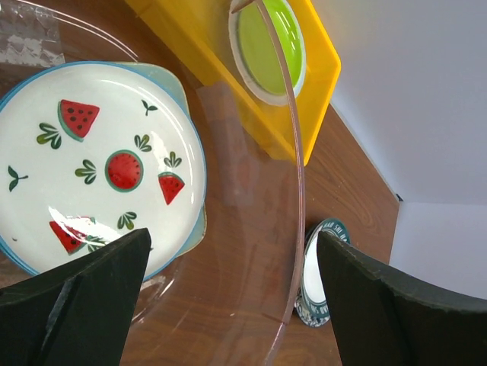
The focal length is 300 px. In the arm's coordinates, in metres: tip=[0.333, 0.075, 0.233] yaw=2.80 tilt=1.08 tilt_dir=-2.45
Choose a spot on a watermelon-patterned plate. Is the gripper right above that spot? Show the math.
Watermelon-patterned plate: pixel (102, 158)
Spot straight below the gripper: (102, 213)
Offset right in the image: about -0.001 m
Offset up in the image: about 0.052 m
Image right, in the arm's axes = (cos(yaw), sin(yaw)) = (cos(2.80), sin(2.80)) = (-0.942, 0.335)
Image up, in the arm's axes = (-sin(yaw), cos(yaw)) = (-0.335, -0.942)
Move = offset right * image right + offset up * image up = -0.001 * (-0.942, 0.335) + 0.052 * (-0.335, -0.942) = (-0.016, -0.049) m
Target = tip + move = (0.333, 0.075) + (-0.016, -0.049) = (0.317, 0.026) m
Length of the move = sqrt((-0.016)^2 + (-0.049)^2) = 0.052 m
Lined up (within 0.02 m)? 0.052 >= 0.02, so no
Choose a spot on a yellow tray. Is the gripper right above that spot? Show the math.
Yellow tray: pixel (192, 27)
Spot straight below the gripper: (102, 213)
Offset right in the image: about 0.080 m
Offset up in the image: about 0.198 m
Image right, in the arm's axes = (cos(yaw), sin(yaw)) = (cos(2.80), sin(2.80)) = (-0.942, 0.335)
Image up, in the arm's axes = (-sin(yaw), cos(yaw)) = (-0.335, -0.942)
Move = offset right * image right + offset up * image up = 0.080 * (-0.942, 0.335) + 0.198 * (-0.335, -0.942) = (-0.142, -0.160) m
Target = tip + move = (0.333, 0.075) + (-0.142, -0.160) = (0.191, -0.085) m
Length of the move = sqrt((-0.142)^2 + (-0.160)^2) = 0.214 m
Lined up (within 0.02 m)? 0.214 >= 0.02, so no
